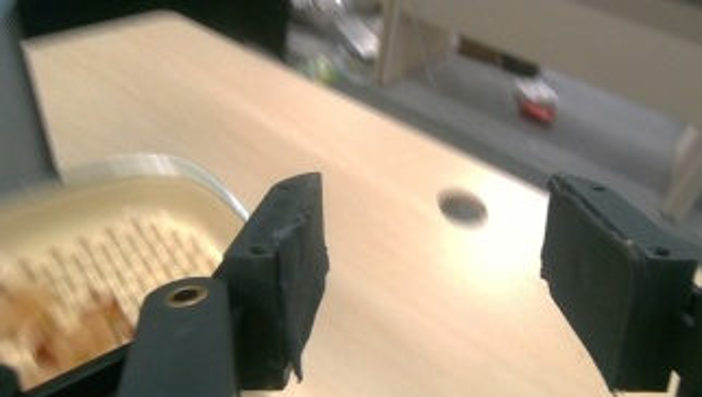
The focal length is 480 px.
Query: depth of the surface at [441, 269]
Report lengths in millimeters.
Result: 402
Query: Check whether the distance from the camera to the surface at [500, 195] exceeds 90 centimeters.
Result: no
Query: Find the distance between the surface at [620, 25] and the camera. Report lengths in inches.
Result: 51.4
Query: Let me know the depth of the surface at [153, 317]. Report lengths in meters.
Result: 0.063
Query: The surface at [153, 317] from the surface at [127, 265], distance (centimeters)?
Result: 20.2
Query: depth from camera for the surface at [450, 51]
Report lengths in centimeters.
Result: 222.1
